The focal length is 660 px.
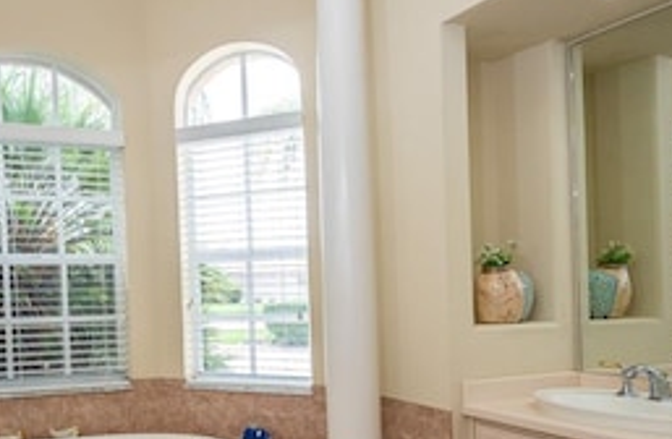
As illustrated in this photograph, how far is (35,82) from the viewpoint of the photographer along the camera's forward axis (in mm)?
3255

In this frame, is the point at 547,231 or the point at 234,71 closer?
the point at 547,231

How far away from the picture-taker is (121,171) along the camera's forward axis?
133 inches

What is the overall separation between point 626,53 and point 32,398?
2.87 metres

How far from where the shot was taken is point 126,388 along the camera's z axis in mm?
3177

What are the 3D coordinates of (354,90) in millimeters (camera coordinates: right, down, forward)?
(36, -480, 2717)

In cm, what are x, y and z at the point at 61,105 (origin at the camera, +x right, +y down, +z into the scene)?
(-143, -59, 331)

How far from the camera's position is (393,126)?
286 centimetres

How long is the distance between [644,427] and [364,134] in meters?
1.36

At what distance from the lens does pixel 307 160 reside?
10.9ft

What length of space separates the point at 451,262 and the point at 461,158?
0.39 metres

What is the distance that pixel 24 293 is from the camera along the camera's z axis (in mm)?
3086

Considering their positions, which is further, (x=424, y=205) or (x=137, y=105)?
(x=137, y=105)

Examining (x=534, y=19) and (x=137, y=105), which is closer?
(x=534, y=19)

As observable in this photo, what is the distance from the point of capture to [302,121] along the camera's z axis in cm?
332

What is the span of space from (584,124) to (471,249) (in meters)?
0.66

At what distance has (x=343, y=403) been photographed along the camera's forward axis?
103 inches

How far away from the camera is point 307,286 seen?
3.29 metres

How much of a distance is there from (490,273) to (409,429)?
0.70 m

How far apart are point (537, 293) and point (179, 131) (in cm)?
186

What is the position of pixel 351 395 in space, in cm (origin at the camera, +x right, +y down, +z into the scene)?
(4, 70, 261)
